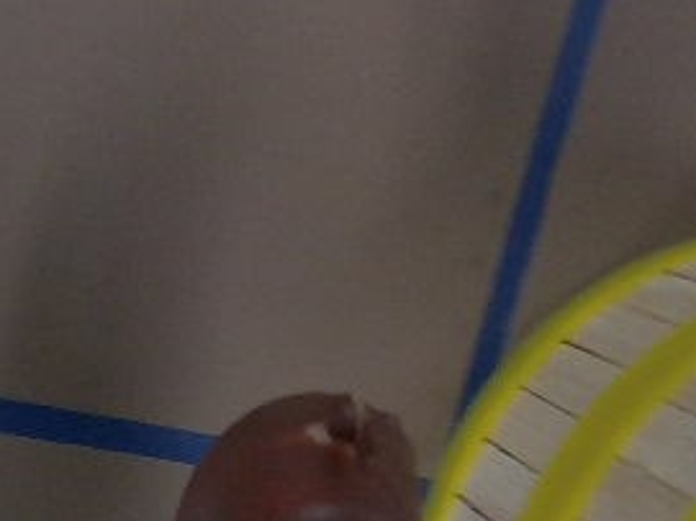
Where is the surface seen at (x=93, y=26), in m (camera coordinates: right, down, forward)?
(-0.071, -0.065, 0.325)

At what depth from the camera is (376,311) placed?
35.8 centimetres

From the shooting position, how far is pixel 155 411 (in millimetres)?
345

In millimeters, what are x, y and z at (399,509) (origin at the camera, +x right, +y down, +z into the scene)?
(6, 29, 141)

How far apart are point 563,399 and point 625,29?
11.4 cm

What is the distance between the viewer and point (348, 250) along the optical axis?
353 millimetres

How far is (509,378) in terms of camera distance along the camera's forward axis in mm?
361

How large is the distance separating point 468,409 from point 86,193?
0.133m

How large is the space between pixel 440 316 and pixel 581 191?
0.188ft

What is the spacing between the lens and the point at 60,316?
13.14 inches

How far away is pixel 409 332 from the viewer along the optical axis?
361 mm

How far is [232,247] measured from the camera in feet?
1.128

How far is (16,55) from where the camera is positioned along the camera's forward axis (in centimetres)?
32.1

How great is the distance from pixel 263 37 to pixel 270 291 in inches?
2.90

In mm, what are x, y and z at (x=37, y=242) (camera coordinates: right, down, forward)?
(-88, -5, 329)

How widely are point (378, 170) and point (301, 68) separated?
3.8 cm

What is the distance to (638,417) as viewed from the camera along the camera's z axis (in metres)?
0.299

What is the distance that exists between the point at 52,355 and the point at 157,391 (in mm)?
33
